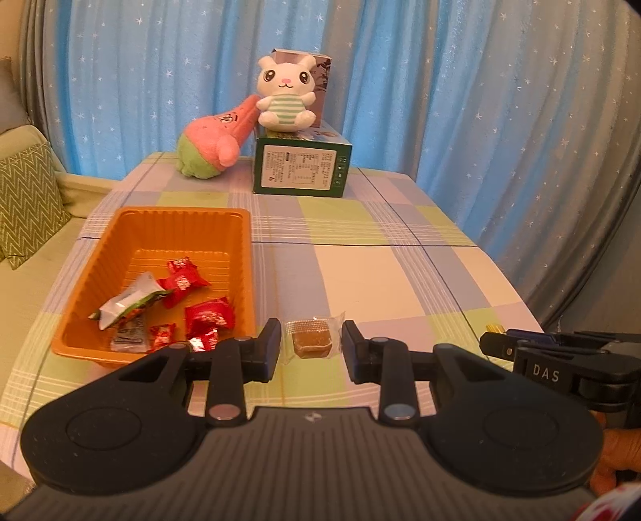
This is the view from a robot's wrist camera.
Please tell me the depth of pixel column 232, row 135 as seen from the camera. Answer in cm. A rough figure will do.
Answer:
65 cm.
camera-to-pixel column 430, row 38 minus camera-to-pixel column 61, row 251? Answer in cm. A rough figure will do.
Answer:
-18 cm.
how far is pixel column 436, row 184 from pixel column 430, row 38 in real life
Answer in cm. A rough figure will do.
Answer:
53 cm.
